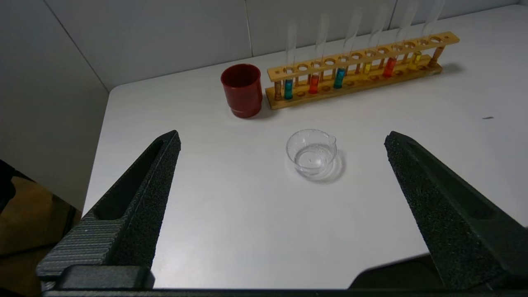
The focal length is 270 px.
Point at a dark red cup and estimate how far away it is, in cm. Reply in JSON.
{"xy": [241, 75], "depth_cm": 57.2}
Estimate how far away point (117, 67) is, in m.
0.677
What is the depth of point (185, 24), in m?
0.625
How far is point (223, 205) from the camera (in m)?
0.456
